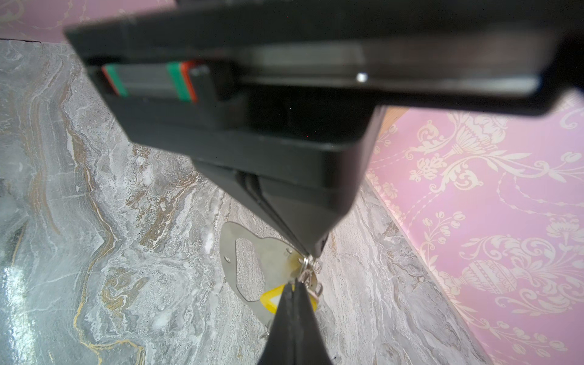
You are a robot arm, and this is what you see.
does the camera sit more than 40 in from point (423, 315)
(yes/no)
No
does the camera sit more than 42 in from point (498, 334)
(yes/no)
No
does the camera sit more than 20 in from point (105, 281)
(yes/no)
No
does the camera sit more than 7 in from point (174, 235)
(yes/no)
Yes
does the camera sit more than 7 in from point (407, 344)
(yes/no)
Yes
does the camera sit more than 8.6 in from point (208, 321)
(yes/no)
Yes
